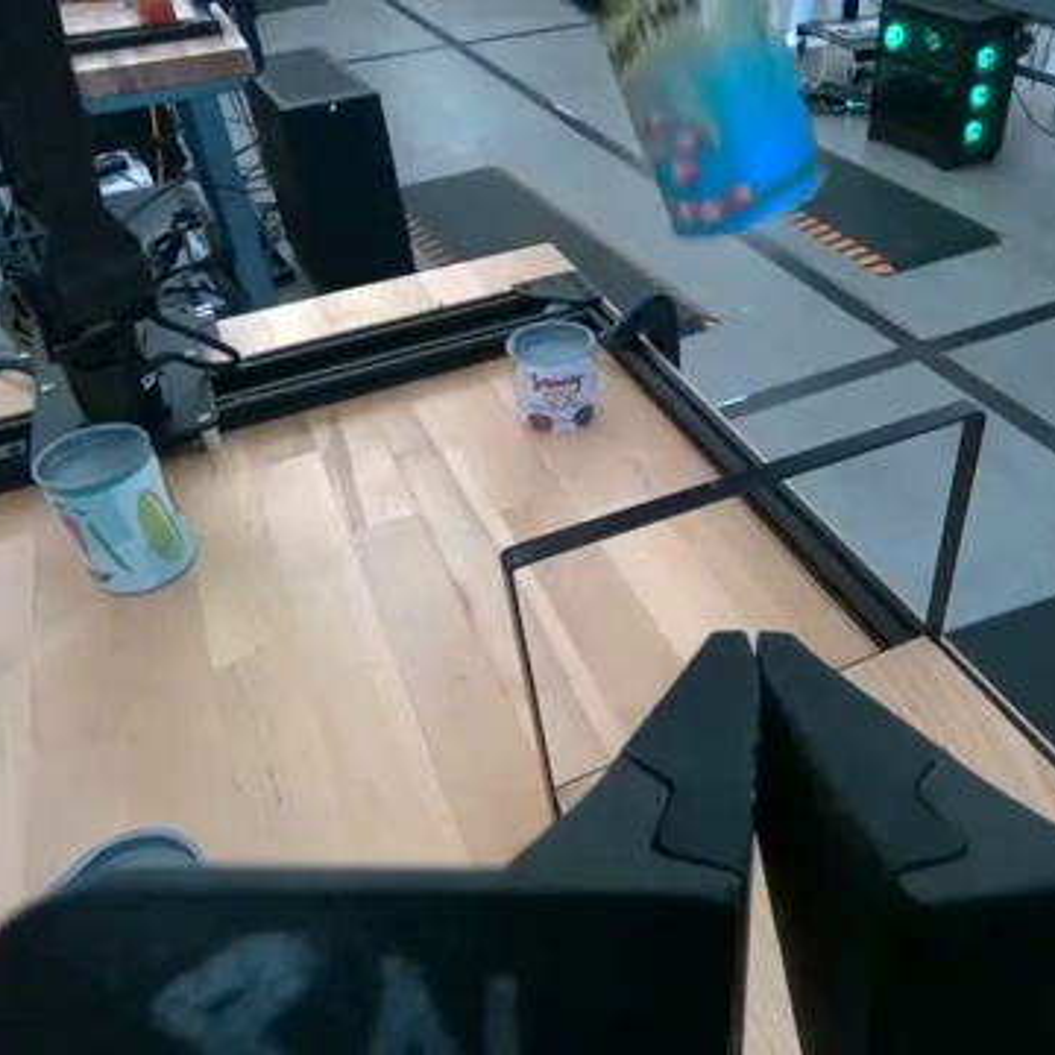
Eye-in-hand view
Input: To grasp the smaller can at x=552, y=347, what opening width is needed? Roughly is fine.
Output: 6 cm
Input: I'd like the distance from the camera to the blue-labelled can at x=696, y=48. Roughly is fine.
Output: 34 cm
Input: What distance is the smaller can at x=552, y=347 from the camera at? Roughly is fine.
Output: 70 cm
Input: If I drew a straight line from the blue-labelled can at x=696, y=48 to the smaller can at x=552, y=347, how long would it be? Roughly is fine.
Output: 37 cm
